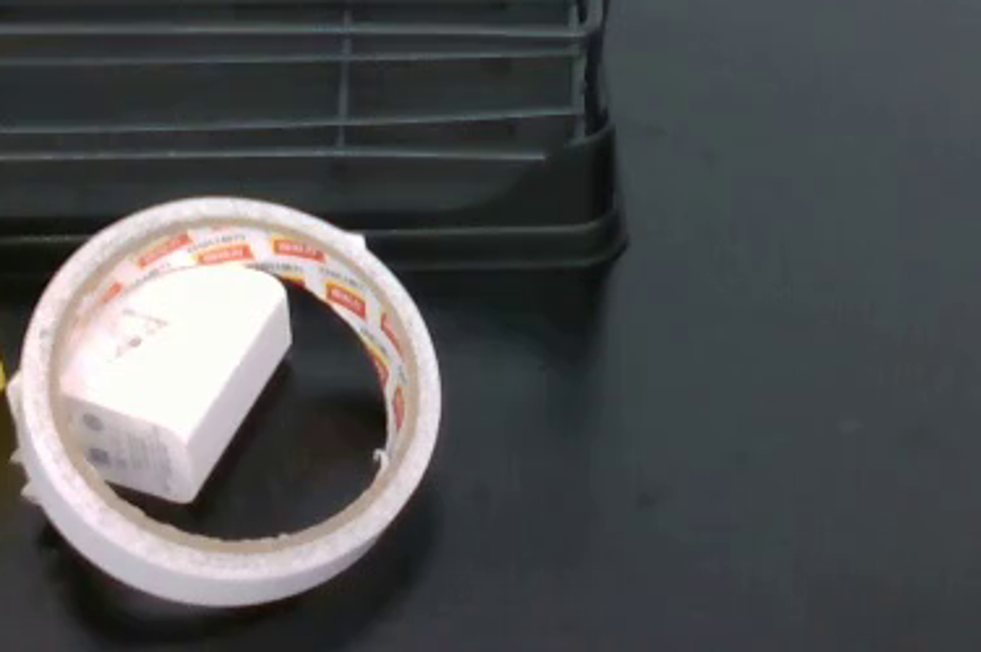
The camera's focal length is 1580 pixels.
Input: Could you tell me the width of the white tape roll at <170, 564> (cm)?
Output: around 9.6 cm
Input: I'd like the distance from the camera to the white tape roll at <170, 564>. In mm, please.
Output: around 340 mm
